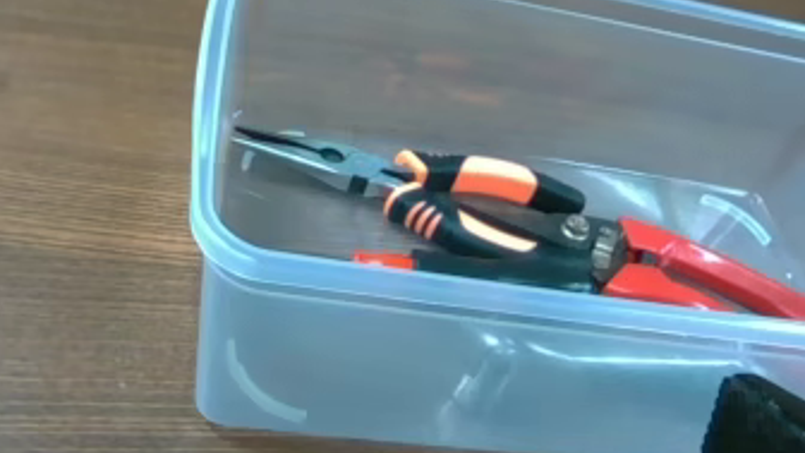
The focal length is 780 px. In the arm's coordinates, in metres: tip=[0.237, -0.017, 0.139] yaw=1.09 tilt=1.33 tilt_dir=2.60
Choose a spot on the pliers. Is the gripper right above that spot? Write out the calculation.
Pliers: at (477, 195)
Spot straight below the gripper: below the picture
Error right in the picture ≈ 0.099 m
Error up in the picture ≈ 0.206 m
Picture right, in the arm's axes = (cos(yaw), sin(yaw)) = (cos(1.09), sin(1.09)) = (0.462, 0.887)
Picture up, in the arm's axes = (-sin(yaw), cos(yaw)) = (-0.887, 0.462)
Move = error right * picture right + error up * picture up = 0.099 * (0.462, 0.887) + 0.206 * (-0.887, 0.462) = (-0.137, 0.183) m
New position = tip + move = (0.237, -0.017) + (-0.137, 0.183) = (0.100, 0.166) m
Length of the move = sqrt((-0.137)^2 + 0.183^2) = 0.229 m
Lined up (within 0.02 m)? 0.229 >= 0.02, so no
